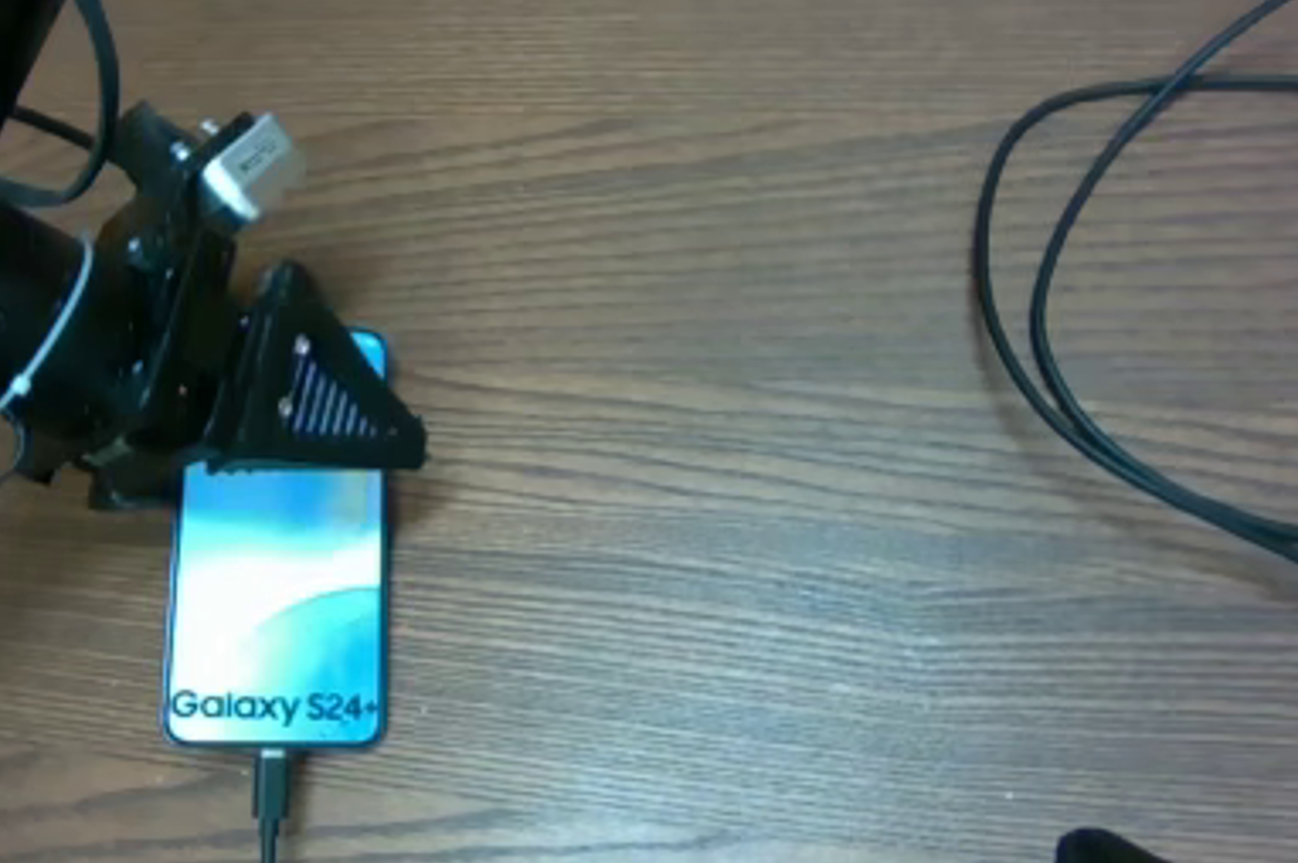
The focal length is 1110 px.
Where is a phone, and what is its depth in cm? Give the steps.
Location: (276, 582)
Endpoints: (169, 605), (384, 610)
Apparent size = √((384 - 169)² + (610 - 605)²) = 215 px
True size ≈ 7.6 cm
Depth = focal length × true size / apparent size = 1110 × 7.6 / 215 = 39.2 cm
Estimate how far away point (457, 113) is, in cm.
48.1
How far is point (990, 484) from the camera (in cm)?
38.7
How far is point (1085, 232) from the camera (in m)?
0.413
